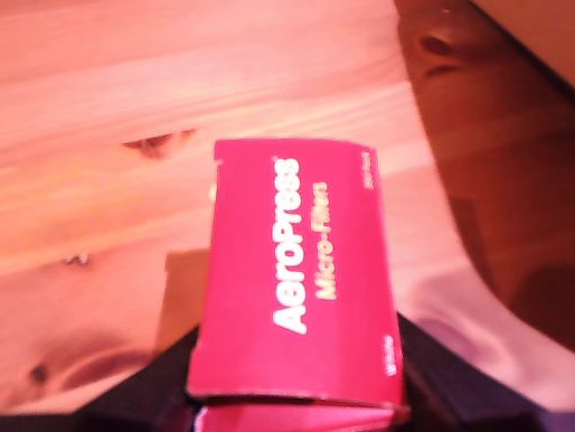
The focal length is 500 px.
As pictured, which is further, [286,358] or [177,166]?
[177,166]

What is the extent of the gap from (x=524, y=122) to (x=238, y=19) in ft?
0.479

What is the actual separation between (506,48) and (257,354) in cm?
21.9

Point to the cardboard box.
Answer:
(561,11)

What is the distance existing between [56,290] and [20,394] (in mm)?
36

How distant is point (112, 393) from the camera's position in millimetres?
85

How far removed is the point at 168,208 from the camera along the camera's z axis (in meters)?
0.200

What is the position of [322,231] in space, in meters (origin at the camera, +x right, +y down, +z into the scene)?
(0.008, 0.003, 0.109)

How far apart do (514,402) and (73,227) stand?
16.5 centimetres

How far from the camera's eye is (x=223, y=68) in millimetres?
239

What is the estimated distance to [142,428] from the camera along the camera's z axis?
0.230ft

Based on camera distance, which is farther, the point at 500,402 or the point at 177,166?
the point at 177,166

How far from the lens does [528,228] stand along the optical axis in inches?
7.90

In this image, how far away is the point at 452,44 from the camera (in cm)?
25.4

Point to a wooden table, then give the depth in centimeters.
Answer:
(90, 100), 22.4 centimeters

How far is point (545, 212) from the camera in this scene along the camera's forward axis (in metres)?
0.205

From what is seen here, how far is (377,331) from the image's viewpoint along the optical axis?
96mm

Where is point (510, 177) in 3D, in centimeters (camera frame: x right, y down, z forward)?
(9.3, -1.6, 21.3)
